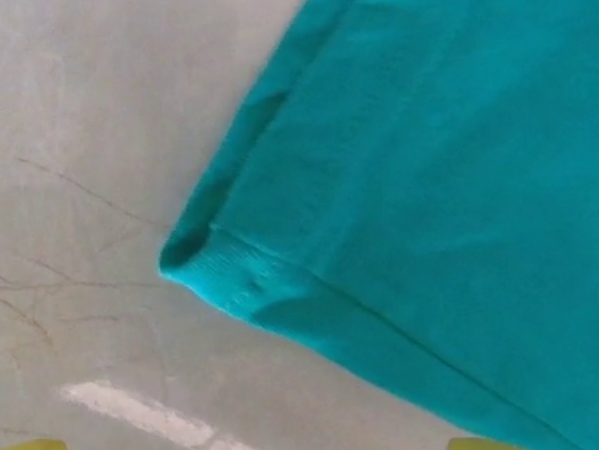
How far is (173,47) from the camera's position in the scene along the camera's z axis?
0.104m

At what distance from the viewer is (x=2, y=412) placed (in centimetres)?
11.2

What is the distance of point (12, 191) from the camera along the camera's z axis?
103 mm

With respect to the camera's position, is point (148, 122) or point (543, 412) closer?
point (148, 122)

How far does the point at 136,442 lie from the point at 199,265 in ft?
0.136

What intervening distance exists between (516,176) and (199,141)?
6.0 cm

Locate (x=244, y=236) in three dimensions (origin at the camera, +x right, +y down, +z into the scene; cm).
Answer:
(-0.9, 0.2, 10.6)

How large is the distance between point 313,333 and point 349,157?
3.3 centimetres

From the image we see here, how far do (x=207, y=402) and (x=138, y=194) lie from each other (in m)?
0.043

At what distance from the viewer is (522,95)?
11.8cm

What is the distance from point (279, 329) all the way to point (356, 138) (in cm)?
3.7

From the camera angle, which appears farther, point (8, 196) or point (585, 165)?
point (585, 165)

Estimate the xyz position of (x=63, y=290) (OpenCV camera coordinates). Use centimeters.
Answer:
(-4.2, 1.2, 10.9)

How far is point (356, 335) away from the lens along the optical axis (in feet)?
0.395

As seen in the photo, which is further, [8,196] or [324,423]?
[324,423]

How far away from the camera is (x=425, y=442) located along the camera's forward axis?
0.441 feet

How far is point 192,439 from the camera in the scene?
12.2cm

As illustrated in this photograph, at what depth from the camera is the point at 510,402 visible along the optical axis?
0.435ft

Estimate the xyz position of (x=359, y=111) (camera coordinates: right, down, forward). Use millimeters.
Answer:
(10, -20, 112)

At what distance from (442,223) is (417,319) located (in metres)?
0.019

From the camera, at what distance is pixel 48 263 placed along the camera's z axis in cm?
10.8
